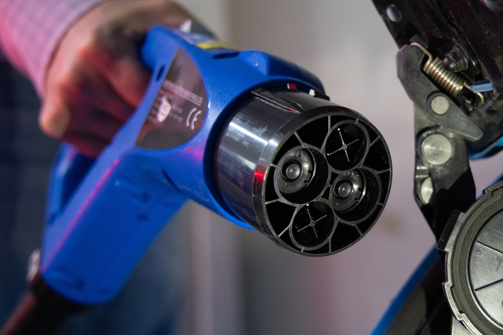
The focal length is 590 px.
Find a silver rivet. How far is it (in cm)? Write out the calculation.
Location: (436, 149)
Endpoints: (423, 140), (450, 157)
Apparent size = √((450 − 423)² + (157 − 140)²) = 32 px
Actual size ≈ 1.6 cm
Depth = focal length × actual size ÷ apparent size = 590 × 1.6 ÷ 32 = 29.5 cm
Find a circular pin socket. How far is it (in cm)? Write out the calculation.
Location: (302, 170)
Endpoints: (224, 130), (381, 211)
Apparent size = √((381 − 224)² + (211 − 130)²) = 177 px
Actual size ≈ 7.6 cm
Depth = focal length × actual size ÷ apparent size = 590 × 7.6 ÷ 177 = 25.3 cm
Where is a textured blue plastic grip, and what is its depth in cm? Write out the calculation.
Location: (145, 176)
Endpoints: (50, 284), (247, 51)
Apparent size = √((247 − 50)² + (284 − 51)²) = 305 px
Actual size ≈ 19.8 cm
Depth = focal length × actual size ÷ apparent size = 590 × 19.8 ÷ 305 = 38.3 cm
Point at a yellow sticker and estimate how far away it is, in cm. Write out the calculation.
Location: (214, 45)
Endpoints: (195, 44), (235, 48)
Apparent size = √((235 − 195)² + (48 − 44)²) = 40 px
Actual size ≈ 2.3 cm
Depth = focal length × actual size ÷ apparent size = 590 × 2.3 ÷ 40 = 33.9 cm
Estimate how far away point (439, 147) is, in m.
0.285
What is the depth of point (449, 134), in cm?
28.4
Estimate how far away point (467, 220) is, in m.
0.259
